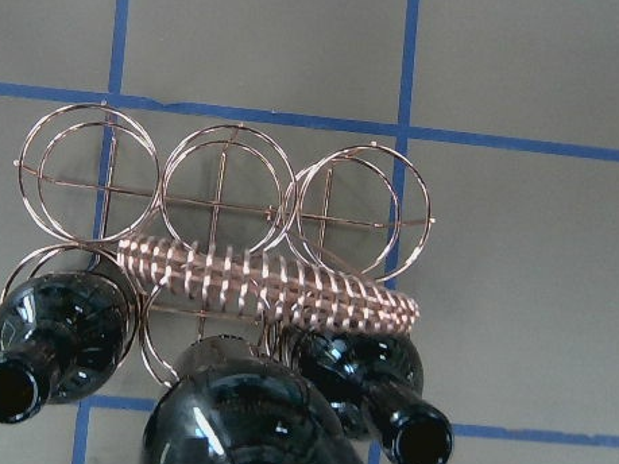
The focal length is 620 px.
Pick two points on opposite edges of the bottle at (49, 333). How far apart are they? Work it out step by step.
Real size: about 6.9 cm
Endpoints: (29, 279), (75, 399)
Size in the image = sqrt((75 - 29)^2 + (399 - 279)^2) = 129 px
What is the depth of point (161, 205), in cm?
48.1
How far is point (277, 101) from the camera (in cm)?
50.3
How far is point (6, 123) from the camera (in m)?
0.491
